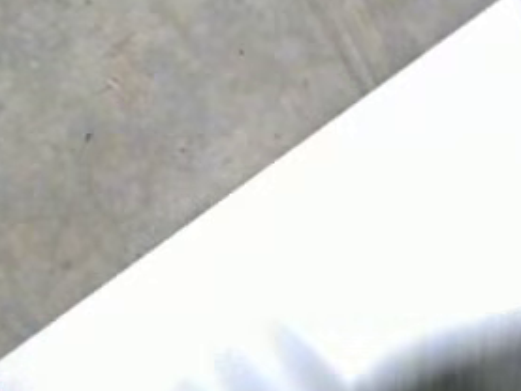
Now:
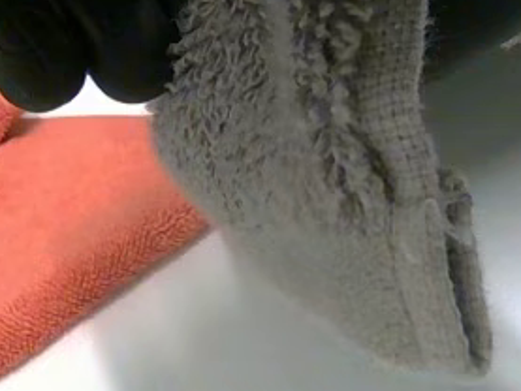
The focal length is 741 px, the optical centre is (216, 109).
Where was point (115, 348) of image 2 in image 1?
out of view
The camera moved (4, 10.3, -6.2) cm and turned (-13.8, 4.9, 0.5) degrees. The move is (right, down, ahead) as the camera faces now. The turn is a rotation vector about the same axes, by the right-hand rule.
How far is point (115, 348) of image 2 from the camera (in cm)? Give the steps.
Same point in image 1: out of view, so can't triangulate
Depth ~ 23.0 cm
